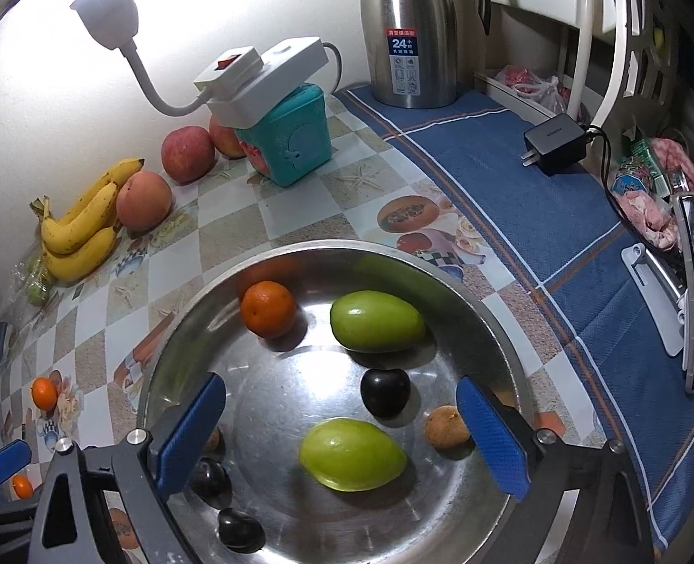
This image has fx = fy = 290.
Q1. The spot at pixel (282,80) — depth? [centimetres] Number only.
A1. 19.2

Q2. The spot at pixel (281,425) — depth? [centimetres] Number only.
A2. 16.2

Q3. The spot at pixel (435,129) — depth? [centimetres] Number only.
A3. 29.7

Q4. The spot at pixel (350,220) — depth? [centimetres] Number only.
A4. 23.7

